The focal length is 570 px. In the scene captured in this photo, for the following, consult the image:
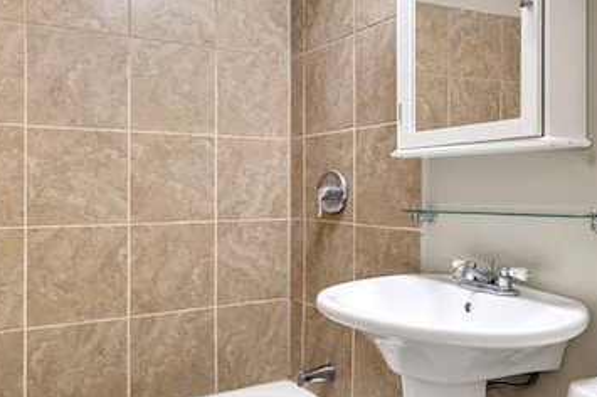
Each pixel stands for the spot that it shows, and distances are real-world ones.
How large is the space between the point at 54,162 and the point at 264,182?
0.77m

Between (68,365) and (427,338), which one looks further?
(68,365)

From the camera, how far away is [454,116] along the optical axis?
1.44 meters

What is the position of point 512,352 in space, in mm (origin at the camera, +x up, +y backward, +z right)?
(-312, -1150, 433)

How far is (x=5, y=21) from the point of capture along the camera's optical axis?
1779 mm

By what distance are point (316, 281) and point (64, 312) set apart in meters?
0.88

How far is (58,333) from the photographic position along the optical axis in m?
1.88

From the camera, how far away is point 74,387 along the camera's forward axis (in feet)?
6.26

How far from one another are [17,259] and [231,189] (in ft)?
2.53

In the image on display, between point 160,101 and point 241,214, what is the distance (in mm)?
518

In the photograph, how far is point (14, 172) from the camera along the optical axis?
1800 mm

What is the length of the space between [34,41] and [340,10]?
3.34ft

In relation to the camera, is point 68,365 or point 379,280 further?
point 68,365

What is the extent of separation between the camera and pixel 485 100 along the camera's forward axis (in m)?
1.34

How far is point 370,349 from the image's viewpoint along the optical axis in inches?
72.6

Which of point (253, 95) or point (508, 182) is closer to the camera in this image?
point (508, 182)

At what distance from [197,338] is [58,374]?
48 cm

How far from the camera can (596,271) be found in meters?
1.21

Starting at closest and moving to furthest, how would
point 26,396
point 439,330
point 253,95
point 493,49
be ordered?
point 439,330, point 493,49, point 26,396, point 253,95

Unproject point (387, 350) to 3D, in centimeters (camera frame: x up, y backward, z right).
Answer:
(-33, -124, 20)

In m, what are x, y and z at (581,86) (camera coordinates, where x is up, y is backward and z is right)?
(0.24, -1.21, 0.60)

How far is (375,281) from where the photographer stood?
1.51 m

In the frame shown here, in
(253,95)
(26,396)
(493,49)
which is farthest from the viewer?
(253,95)
